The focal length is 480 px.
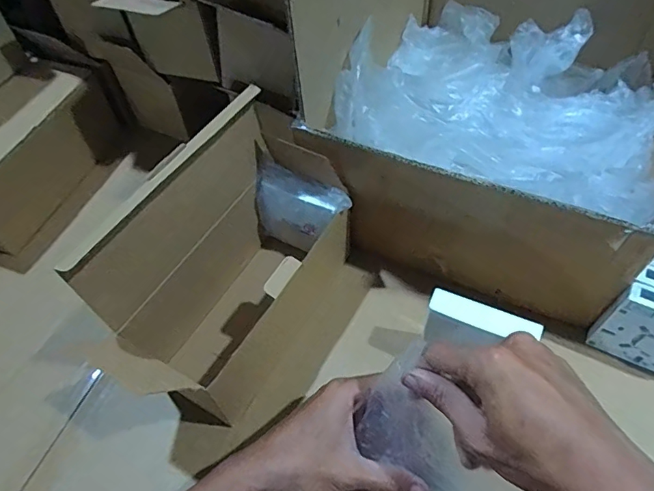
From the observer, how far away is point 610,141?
17.44 inches

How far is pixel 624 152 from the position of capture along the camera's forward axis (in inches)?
16.75

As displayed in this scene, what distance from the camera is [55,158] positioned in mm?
545

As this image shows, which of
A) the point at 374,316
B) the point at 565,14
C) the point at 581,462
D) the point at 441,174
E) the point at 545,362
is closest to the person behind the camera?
the point at 581,462

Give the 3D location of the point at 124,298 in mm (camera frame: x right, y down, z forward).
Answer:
(-156, 41, 367)

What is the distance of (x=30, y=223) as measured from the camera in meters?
0.53

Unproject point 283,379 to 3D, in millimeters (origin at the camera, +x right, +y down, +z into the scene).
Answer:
(-40, 124, 440)

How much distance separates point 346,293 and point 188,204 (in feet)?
0.60

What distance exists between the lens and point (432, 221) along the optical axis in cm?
43.0

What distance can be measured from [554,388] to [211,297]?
32.2cm

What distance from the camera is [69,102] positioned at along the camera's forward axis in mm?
546

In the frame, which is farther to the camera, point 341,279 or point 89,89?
point 89,89

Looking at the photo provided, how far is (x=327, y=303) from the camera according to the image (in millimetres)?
478

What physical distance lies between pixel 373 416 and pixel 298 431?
0.06 meters

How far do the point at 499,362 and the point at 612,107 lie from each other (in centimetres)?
37.1

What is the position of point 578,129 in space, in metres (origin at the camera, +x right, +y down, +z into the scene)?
(0.256, -0.118, 0.486)

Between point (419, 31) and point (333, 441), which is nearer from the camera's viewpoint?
point (333, 441)

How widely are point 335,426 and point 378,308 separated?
0.515 ft

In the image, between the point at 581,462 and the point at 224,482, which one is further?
the point at 224,482

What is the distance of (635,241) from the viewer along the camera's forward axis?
34.8 cm

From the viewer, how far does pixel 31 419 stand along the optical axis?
43.1 centimetres

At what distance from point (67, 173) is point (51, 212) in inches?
1.94

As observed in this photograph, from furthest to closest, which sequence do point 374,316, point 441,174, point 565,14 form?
point 565,14 → point 374,316 → point 441,174
